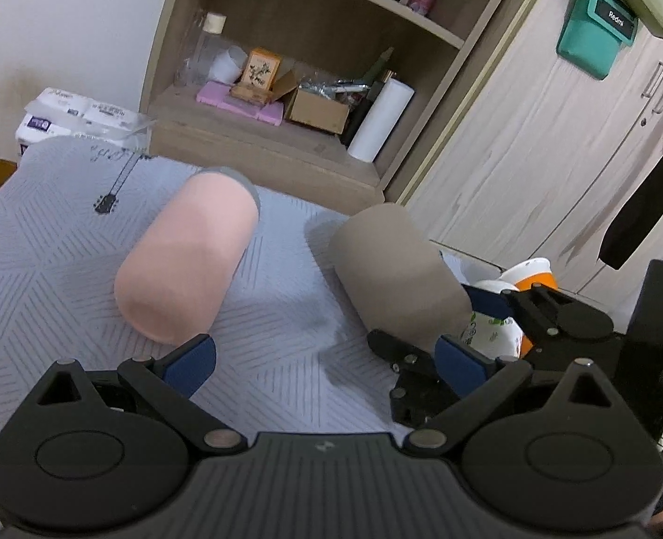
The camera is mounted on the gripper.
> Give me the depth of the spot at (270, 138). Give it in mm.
The distance from the camera to the spot at (270, 138) is 583mm.
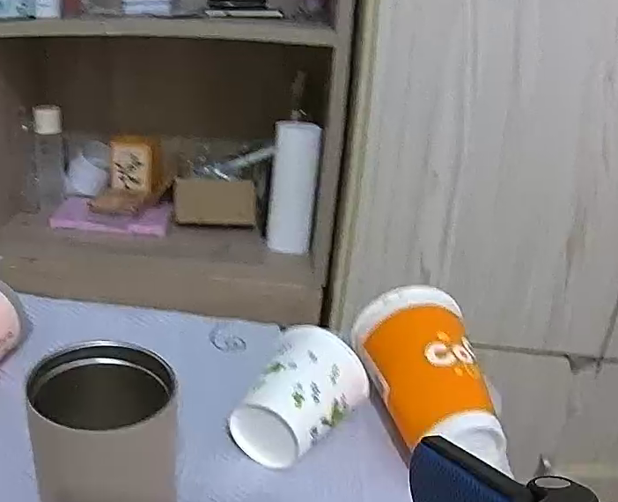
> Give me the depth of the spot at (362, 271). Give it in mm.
The distance from the camera to the spot at (362, 271) is 785mm.
